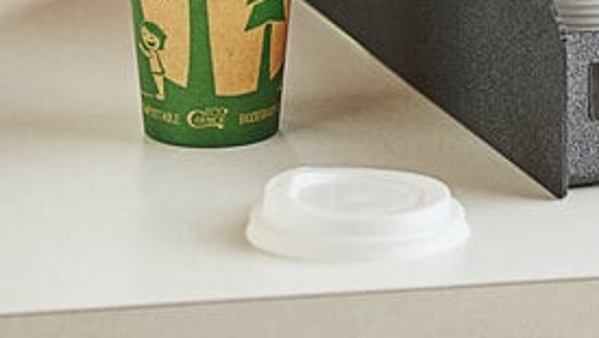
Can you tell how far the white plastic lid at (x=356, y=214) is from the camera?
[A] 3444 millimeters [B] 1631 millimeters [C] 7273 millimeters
B
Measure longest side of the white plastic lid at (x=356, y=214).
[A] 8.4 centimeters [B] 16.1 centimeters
A
